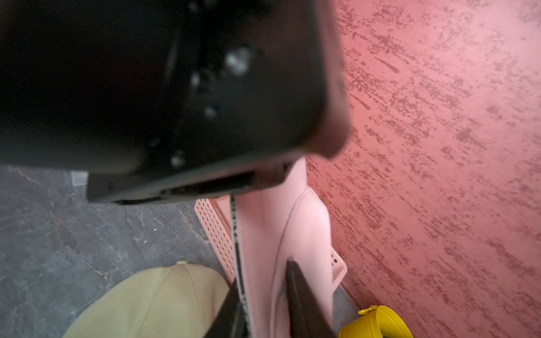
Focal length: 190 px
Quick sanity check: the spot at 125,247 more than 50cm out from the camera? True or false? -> False.
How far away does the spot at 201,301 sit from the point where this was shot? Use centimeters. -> 27.0cm.
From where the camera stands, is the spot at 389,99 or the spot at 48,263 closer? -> The spot at 48,263.
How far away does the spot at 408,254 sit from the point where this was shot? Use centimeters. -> 43.9cm.
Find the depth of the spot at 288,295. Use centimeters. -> 7.8cm.
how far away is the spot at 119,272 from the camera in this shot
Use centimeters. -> 32.3cm.
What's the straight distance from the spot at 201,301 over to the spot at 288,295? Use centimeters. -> 25.4cm.
